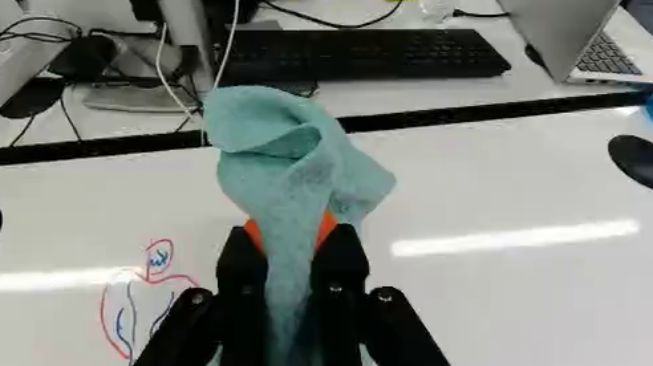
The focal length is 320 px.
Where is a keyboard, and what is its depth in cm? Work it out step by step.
Position in the image: (266, 56)
Endpoints: (230, 57), (499, 54)
Apparent span = √((499 − 230)² + (57 − 54)²) = 269 px
True span ≈ 41.3 cm
Depth = focal length × true span ÷ apparent span = 320 × 41.3 ÷ 269 = 49.1 cm
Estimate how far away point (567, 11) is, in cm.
45.0
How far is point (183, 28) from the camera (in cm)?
36.9
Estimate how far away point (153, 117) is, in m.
0.44
